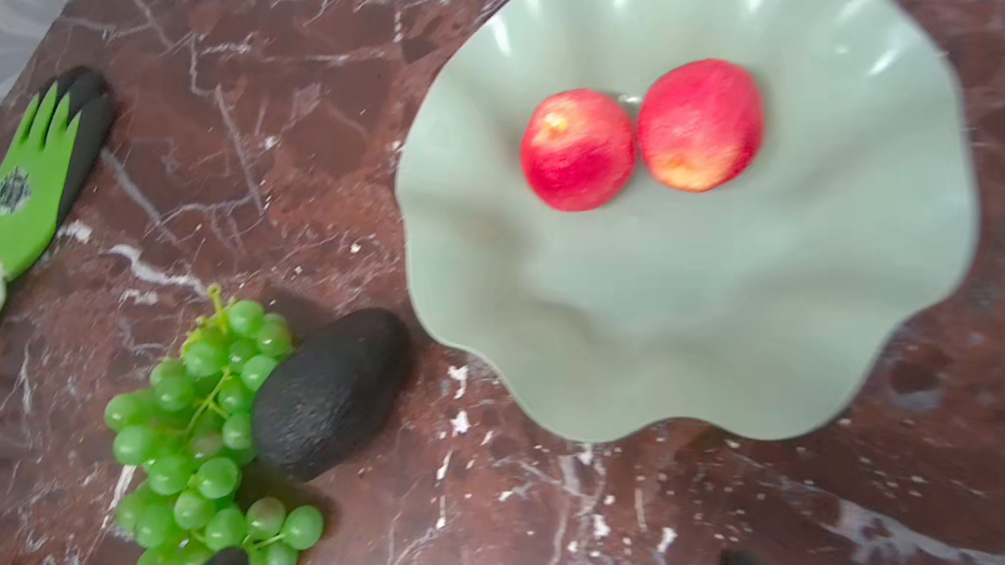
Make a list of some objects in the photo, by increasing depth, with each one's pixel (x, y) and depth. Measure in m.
1. red apple: [701, 123]; 0.226 m
2. black avocado: [323, 404]; 0.235 m
3. red apple: [577, 149]; 0.237 m

